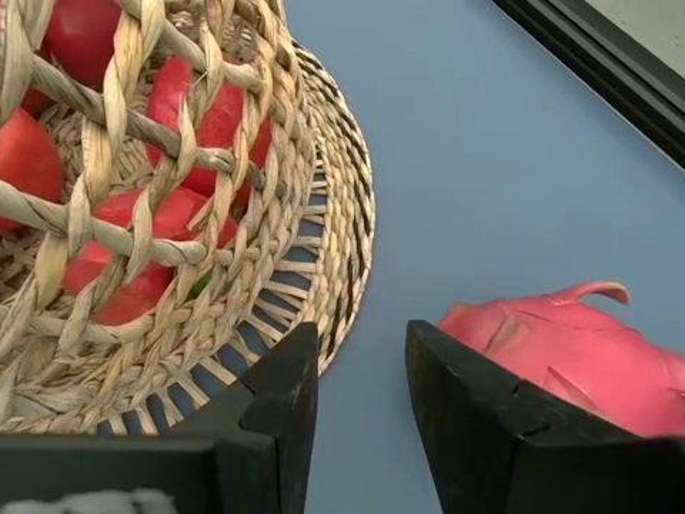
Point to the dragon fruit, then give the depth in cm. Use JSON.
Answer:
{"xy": [572, 363], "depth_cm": 18.0}

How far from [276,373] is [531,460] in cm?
3.9

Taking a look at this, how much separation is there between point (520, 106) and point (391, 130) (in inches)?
3.61

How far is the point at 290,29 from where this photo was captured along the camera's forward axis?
0.349m

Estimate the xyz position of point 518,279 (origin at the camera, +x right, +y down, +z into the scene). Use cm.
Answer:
(10.3, 1.3, 27.8)

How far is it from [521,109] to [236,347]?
248 mm

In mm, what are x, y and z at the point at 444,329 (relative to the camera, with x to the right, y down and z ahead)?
(47, 33, 215)

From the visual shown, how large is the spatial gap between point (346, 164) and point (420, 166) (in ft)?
0.161

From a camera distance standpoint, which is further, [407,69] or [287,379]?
[407,69]

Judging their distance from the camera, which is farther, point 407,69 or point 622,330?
point 407,69

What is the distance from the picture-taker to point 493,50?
344 mm

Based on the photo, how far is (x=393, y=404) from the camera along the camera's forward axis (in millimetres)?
249

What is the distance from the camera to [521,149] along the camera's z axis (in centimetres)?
31.2

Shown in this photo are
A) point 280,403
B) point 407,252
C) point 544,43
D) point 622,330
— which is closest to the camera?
point 280,403

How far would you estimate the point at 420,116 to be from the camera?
0.320 meters

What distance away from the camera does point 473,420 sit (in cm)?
7.1

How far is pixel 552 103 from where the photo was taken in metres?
0.327

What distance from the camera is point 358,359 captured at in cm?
25.8
